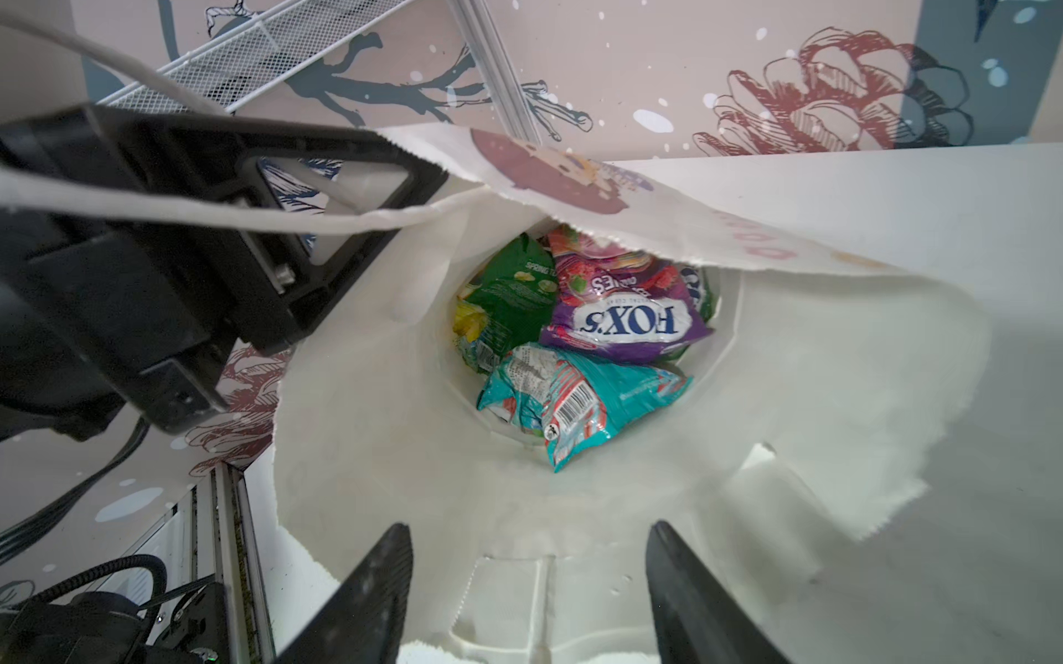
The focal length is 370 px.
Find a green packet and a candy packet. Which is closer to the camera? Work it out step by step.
Green packet: at (507, 298), depth ≈ 31.9 cm
Candy packet: at (566, 395), depth ≈ 27.2 cm
Depths: 27.2 < 31.9
Answer: candy packet
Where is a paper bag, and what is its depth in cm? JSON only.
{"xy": [507, 554], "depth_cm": 19.2}
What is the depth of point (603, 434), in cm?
24.7
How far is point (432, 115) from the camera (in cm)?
63.7
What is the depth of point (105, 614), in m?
0.272
